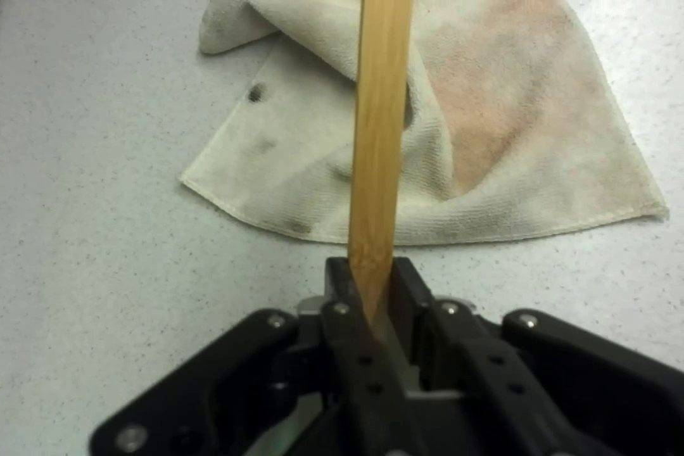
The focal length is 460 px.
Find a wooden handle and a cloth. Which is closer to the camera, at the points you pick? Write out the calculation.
Wooden handle: pixel (381, 185), depth ≈ 16.0 cm
Cloth: pixel (524, 168), depth ≈ 24.8 cm
Compare the depths: 16.0 < 24.8
Closer: wooden handle
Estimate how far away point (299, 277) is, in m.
0.286
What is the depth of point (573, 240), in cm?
25.2
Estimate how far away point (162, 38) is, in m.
0.361
